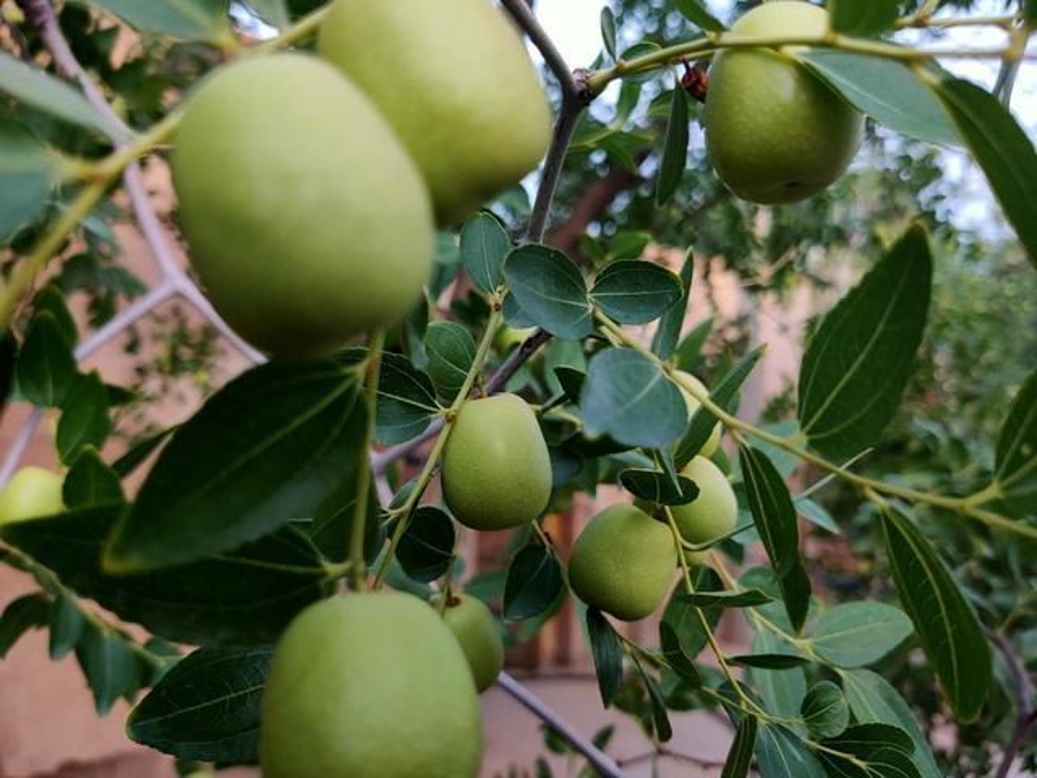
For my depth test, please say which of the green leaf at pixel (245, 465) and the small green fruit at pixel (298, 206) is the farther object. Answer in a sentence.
Of the pair the green leaf at pixel (245, 465) and the small green fruit at pixel (298, 206), the one farther out is the green leaf.
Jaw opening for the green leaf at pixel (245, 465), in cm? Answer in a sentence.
The width across the green leaf at pixel (245, 465) works out to 1.8 centimetres.
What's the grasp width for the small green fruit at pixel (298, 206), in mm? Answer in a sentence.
To grasp the small green fruit at pixel (298, 206), the gripper must open about 27 millimetres.
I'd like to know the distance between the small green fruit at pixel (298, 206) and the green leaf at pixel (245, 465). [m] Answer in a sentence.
The 3D distance between the small green fruit at pixel (298, 206) and the green leaf at pixel (245, 465) comes to 0.041 metres.
